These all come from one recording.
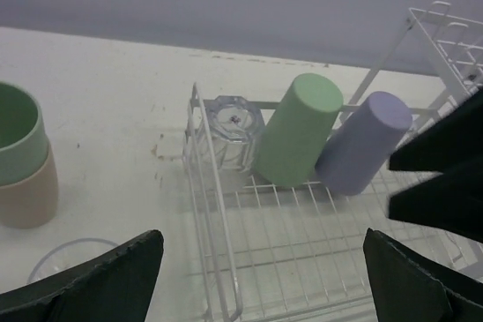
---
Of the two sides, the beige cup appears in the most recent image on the left.
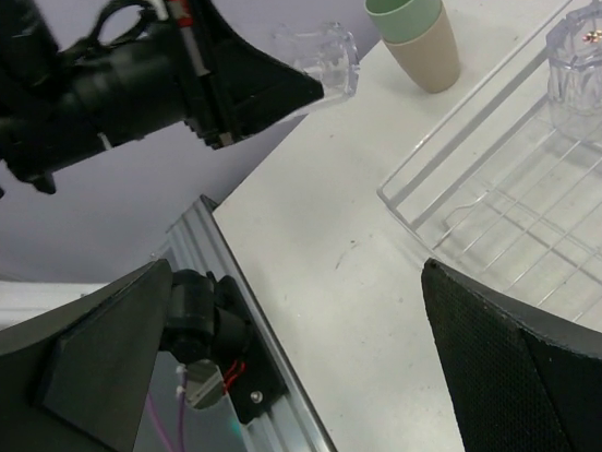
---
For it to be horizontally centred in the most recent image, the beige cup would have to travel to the left.
